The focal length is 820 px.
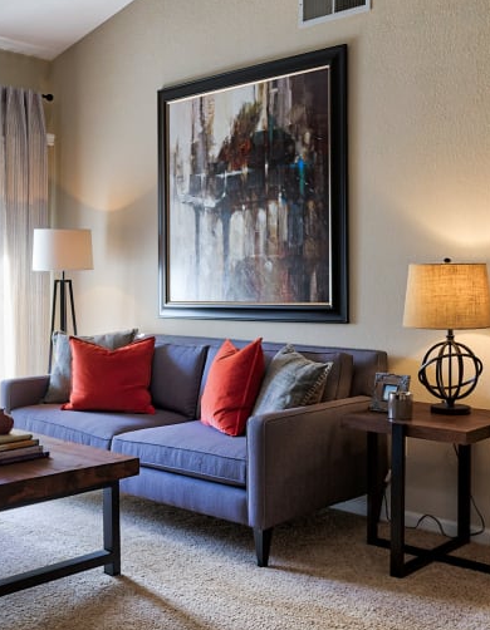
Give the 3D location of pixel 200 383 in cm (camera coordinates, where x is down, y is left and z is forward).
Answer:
(38, 25, 451)

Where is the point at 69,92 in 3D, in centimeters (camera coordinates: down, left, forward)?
(-161, 126, 586)

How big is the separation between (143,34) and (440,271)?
288 cm

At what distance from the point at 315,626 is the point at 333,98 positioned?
102 inches

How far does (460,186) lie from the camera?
3.79m

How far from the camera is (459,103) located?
3777 millimetres

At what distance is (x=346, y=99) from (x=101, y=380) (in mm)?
1986

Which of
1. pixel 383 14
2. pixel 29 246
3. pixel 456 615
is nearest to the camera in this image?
pixel 456 615

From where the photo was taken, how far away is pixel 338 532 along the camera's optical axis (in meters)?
3.81

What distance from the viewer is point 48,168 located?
5.95m

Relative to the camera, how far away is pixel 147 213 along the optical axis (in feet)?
17.4

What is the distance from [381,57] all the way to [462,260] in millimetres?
1106

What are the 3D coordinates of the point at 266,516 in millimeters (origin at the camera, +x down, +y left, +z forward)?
(808, -88, 3311)

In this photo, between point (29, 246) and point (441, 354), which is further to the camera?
point (29, 246)

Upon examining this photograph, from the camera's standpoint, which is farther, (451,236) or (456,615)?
(451,236)

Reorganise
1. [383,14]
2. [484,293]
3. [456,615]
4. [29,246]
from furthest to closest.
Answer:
[29,246] → [383,14] → [484,293] → [456,615]

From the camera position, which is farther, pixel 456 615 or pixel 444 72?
pixel 444 72

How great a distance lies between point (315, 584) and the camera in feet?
10.4

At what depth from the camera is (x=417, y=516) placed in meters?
3.96

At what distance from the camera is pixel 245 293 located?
467 cm

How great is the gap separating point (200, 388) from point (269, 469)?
4.17 ft

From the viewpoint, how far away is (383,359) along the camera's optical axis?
3995 millimetres

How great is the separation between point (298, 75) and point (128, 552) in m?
2.56
